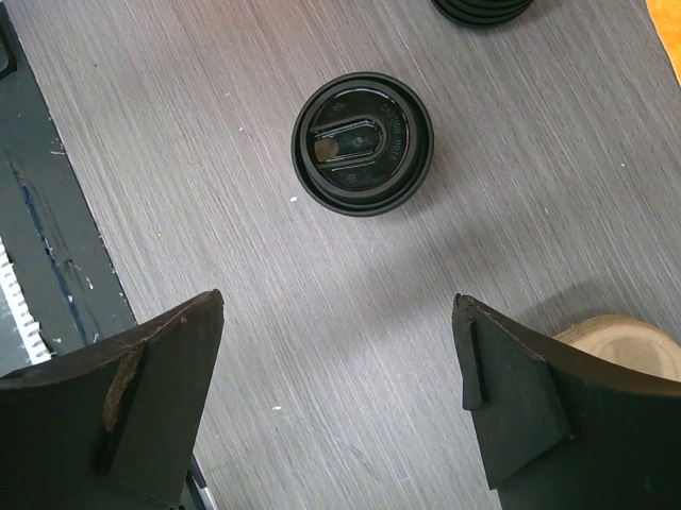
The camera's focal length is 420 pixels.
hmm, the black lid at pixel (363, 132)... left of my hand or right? right
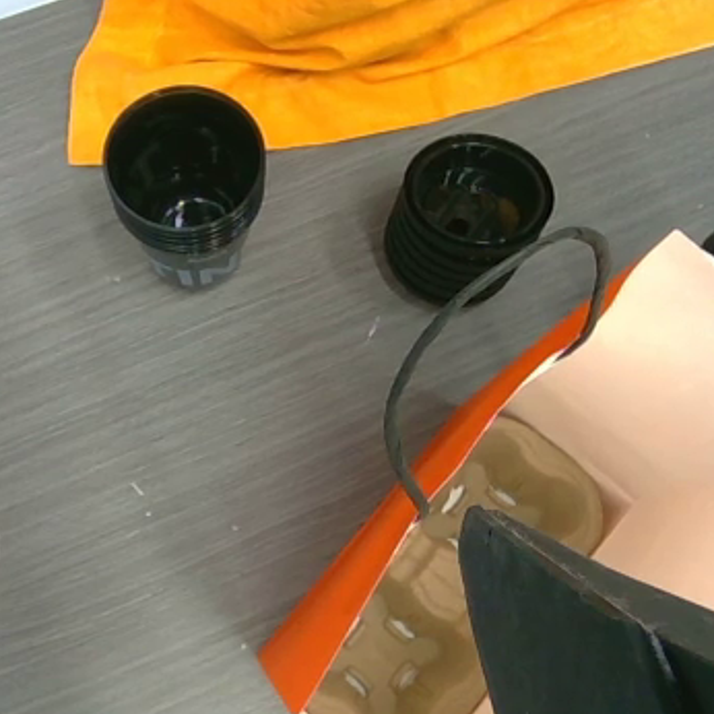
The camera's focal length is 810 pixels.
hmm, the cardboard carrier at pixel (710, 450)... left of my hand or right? right
